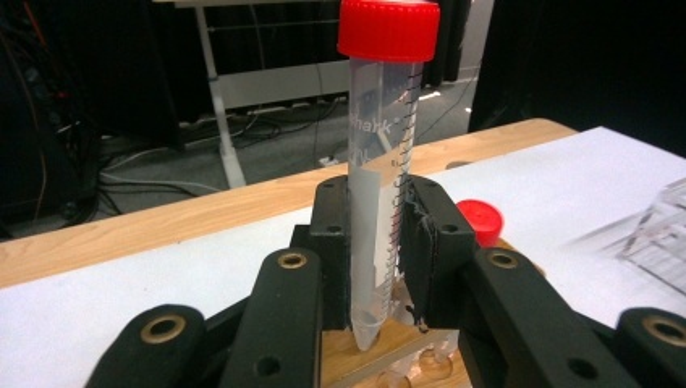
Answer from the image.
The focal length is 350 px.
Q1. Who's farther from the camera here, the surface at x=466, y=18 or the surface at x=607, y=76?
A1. The surface at x=466, y=18.

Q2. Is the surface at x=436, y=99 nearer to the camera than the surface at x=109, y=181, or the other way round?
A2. The surface at x=109, y=181.

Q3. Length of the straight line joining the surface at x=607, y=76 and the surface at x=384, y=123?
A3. Approx. 1.25 metres.

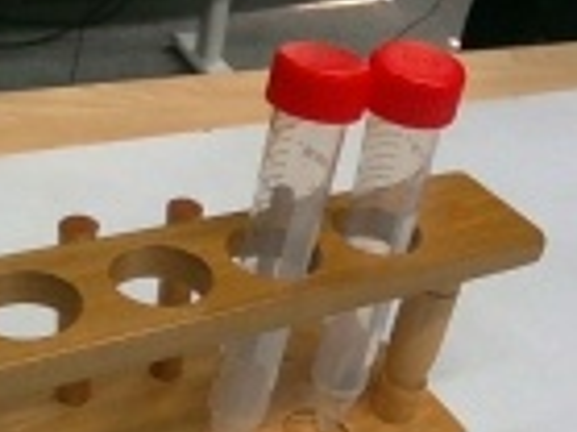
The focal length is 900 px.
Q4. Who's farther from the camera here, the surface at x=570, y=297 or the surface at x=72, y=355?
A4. The surface at x=570, y=297.

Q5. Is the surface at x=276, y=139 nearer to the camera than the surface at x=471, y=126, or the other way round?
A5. The surface at x=276, y=139.

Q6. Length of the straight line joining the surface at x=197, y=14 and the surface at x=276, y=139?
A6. Approx. 2.11 metres.

